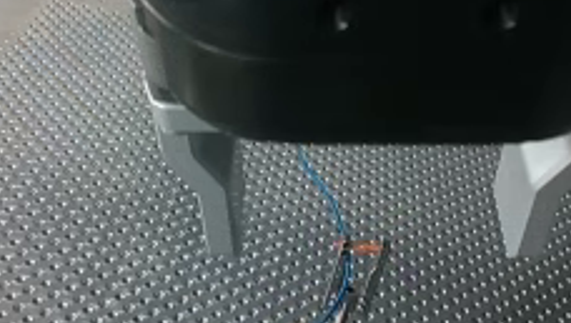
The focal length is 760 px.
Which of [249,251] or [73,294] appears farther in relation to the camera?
[249,251]

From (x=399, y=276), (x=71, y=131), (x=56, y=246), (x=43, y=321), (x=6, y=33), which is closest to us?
(x=43, y=321)

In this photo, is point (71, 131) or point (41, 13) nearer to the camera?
point (71, 131)

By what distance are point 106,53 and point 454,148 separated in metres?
0.438

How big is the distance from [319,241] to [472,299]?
0.153 meters

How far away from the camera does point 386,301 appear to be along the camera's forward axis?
0.673m

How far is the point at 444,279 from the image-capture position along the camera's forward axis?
711mm

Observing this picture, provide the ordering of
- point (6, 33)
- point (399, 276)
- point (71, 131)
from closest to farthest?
point (399, 276) → point (71, 131) → point (6, 33)

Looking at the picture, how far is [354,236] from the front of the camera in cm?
73.8

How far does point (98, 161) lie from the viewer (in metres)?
0.771

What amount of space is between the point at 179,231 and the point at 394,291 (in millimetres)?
206

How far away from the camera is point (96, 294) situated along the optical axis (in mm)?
627

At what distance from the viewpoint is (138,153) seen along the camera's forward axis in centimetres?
79.3

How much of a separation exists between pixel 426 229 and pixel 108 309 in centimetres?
33.0

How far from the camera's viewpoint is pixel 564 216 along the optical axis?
82.9 cm

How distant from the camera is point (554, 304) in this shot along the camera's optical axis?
0.708m

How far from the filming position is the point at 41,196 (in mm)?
712

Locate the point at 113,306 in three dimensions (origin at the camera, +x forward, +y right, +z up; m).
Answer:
(0.618, -0.139, -0.118)

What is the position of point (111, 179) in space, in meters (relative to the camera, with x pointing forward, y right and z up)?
(0.750, -0.170, -0.017)

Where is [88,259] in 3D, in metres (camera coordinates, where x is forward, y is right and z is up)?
(0.658, -0.169, -0.084)

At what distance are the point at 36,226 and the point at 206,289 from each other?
16.3 cm

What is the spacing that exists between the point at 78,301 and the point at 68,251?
0.195 ft
